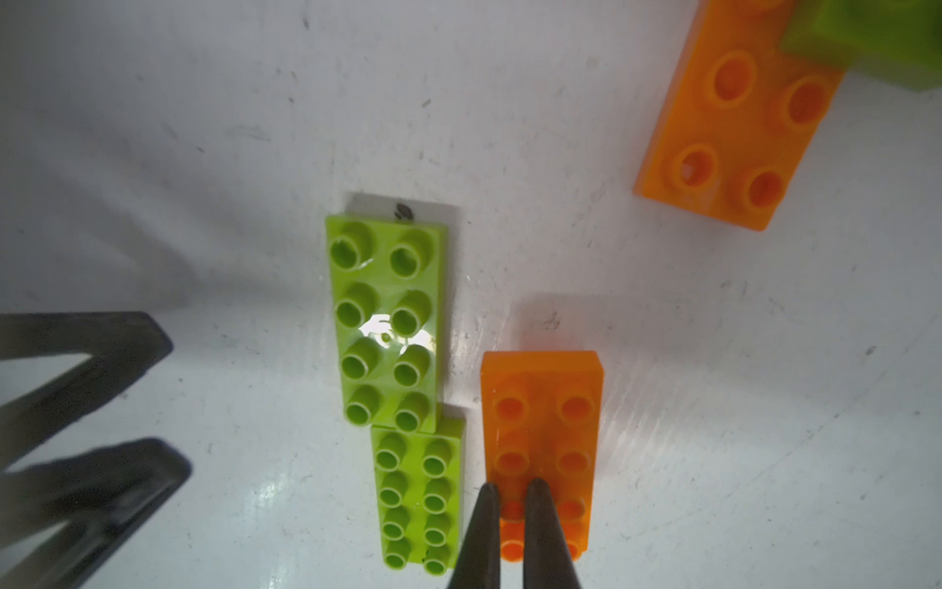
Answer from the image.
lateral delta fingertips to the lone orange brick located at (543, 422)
Estimate: 0.012 metres to the right.

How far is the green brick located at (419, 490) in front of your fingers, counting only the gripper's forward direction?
0.014 metres more.

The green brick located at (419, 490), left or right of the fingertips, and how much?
It comes to 0.027 metres to the left.

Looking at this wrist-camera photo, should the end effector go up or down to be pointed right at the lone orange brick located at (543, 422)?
Camera frame says up.

